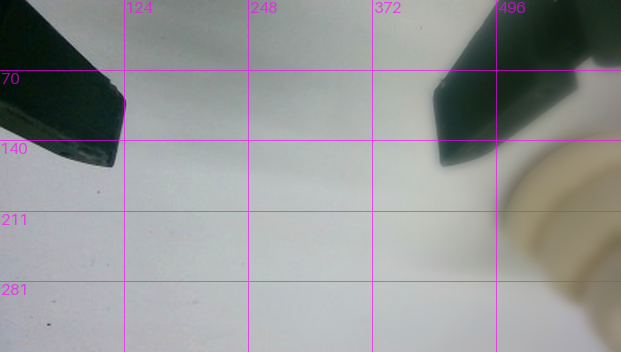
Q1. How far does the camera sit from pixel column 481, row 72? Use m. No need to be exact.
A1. 0.07 m

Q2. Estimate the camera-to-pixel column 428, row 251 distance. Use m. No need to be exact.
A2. 0.24 m

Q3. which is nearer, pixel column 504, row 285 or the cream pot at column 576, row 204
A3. the cream pot at column 576, row 204

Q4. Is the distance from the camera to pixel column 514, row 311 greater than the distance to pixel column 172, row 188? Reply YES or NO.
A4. YES

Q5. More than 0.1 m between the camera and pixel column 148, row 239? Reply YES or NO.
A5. YES

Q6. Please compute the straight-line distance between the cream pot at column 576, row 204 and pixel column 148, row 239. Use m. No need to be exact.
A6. 0.25 m

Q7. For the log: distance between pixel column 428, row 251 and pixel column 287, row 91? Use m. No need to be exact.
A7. 0.16 m

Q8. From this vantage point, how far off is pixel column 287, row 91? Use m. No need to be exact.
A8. 0.16 m

